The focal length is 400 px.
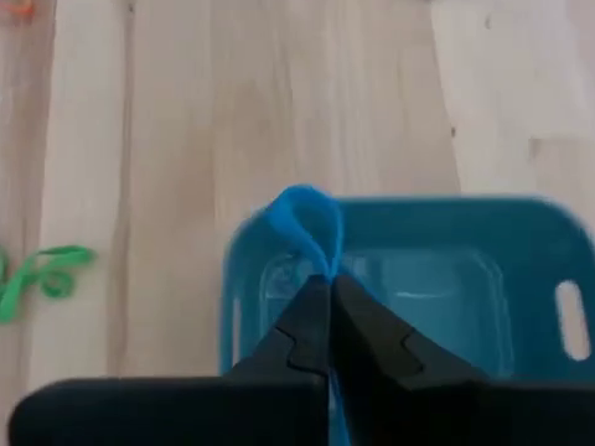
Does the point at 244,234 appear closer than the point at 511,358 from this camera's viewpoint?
Yes

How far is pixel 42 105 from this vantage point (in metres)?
0.229

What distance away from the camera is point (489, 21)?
0.852 feet

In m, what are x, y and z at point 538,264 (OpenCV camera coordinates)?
(0.114, 0.020, 0.190)

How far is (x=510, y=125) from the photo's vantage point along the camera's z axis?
0.796ft

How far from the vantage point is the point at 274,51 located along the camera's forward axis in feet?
0.806

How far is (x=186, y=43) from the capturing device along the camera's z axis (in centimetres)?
24.3

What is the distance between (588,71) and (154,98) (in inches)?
10.66

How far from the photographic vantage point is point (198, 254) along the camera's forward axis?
0.214 metres

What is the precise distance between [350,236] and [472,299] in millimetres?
77

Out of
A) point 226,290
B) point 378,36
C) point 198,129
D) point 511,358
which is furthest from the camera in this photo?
point 378,36

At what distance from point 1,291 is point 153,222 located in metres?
0.081

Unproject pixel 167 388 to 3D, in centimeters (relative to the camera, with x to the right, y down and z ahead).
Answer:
(-1.1, 1.4, 3.4)

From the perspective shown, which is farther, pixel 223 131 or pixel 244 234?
pixel 223 131

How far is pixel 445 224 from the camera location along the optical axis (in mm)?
189

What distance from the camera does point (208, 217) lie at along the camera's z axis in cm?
21.9

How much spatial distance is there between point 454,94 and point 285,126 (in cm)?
10.6
